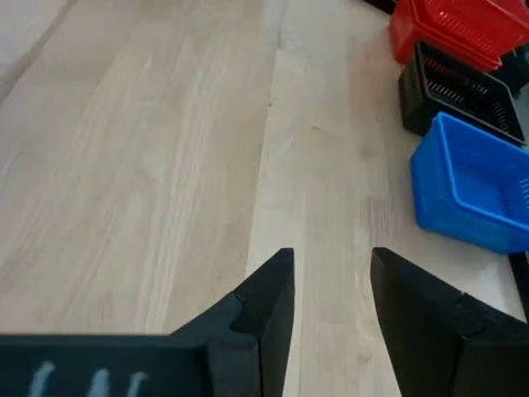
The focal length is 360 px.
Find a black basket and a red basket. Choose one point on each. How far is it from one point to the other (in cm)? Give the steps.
Black basket: at (444, 86), depth ~ 48.4 cm
Red basket: at (493, 23), depth ~ 46.1 cm
Offset in the image plane ~ 9.3 cm
Depth offset = 48.4 - 46.1 = 2.3 cm
Total distance = sqrt(offset in the image plane**2 + depth offset**2) = sqrt(9.3**2 + 2.3**2) = 9.6 cm
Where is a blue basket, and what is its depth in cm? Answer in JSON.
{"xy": [478, 185], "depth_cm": 42.3}
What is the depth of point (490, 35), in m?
0.474
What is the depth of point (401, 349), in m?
0.082
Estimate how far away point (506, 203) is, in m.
0.416
